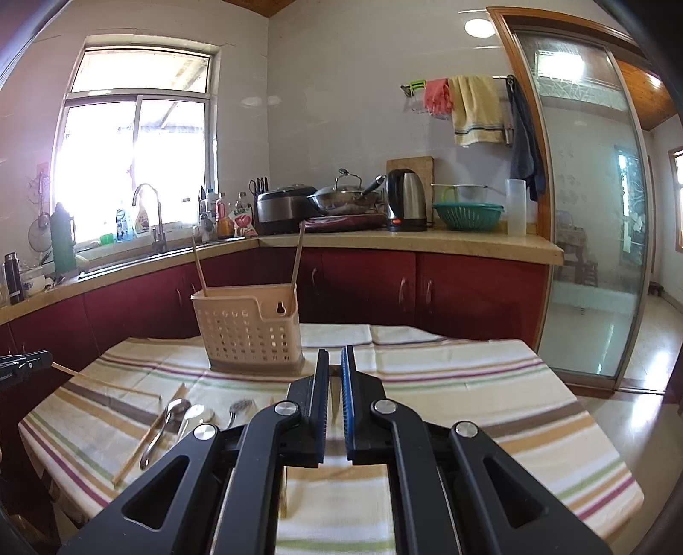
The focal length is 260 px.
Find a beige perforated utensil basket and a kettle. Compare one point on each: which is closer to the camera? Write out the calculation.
Beige perforated utensil basket: pixel (245, 326), depth ≈ 41.3 cm
Kettle: pixel (406, 207), depth ≈ 86.2 cm
Compare the depths: 41.3 < 86.2
Closer to the camera: beige perforated utensil basket
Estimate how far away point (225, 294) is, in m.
0.467
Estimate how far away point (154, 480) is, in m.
0.042
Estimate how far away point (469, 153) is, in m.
0.982
